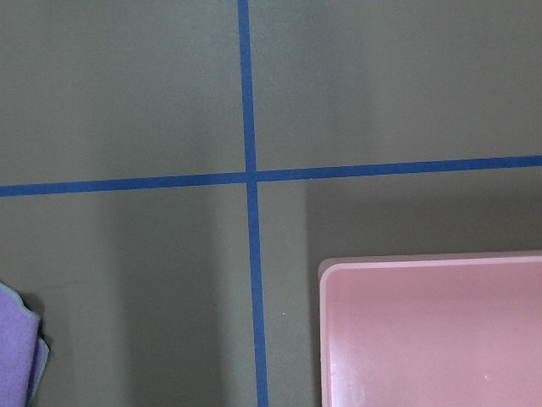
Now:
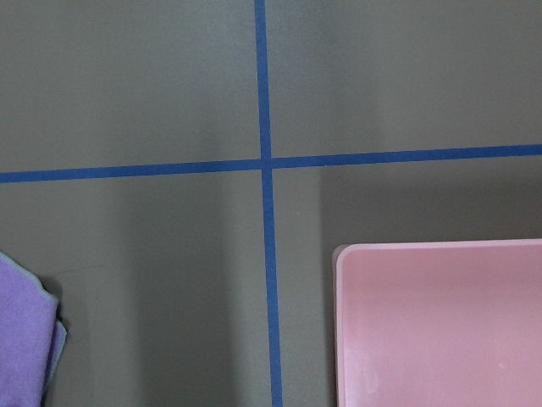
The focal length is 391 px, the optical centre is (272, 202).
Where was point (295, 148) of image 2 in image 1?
[281, 161]
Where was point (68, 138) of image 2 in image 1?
[48, 152]
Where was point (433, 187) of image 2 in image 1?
[418, 200]
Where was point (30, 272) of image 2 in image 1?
[10, 289]
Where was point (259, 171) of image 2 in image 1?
[244, 185]
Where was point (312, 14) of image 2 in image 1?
[296, 26]
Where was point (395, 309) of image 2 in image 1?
[382, 322]
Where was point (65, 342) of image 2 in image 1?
[47, 360]
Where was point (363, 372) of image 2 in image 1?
[350, 386]
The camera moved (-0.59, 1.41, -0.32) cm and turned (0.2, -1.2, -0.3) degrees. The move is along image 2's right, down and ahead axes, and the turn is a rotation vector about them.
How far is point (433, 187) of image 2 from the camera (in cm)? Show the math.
Same point in image 1: (418, 200)
Lens distortion: small
Without the rotation = (418, 200) rotated by (-0.2, 1.2, 0.3) degrees = (427, 202)
Shift in y = 202 - 187 = 15 px
Pixels from centre = 202 - 202 = 0 px
Depth = (focal length · move down - pixels from centre · move ahead) / shift = (391 · 1.41 - 0 · (-0.32)) / 15 = (551.31 - 0) / 15 = 551.31 / 15 = 36.8 cm
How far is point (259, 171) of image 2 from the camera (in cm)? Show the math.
Same point in image 1: (244, 185)
Lens distortion: small
Without the rotation = (244, 185) rotated by (-0.2, 1.2, 0.3) degrees = (252, 186)
Shift in y = 186 - 171 = 15 px
Pixels from centre = 186 - 202 = -16 px
Depth = (focal length · move down - pixels from centre · move ahead) / shift = (391 · 1.41 - (-16) · (-0.32)) / 15 = (551.31 - 5.12) / 15 = 546.19 / 15 = 36.4 cm
